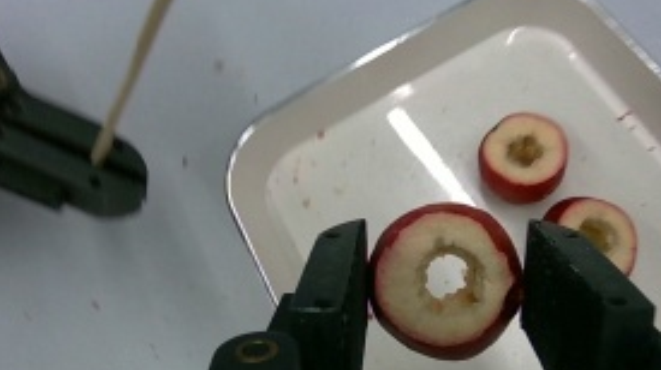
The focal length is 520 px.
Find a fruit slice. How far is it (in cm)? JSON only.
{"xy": [448, 323], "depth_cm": 8.3}
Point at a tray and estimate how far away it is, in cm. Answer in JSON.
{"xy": [359, 152], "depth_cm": 20.0}
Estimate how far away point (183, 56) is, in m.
0.234
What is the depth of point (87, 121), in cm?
15.5
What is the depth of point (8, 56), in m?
0.250
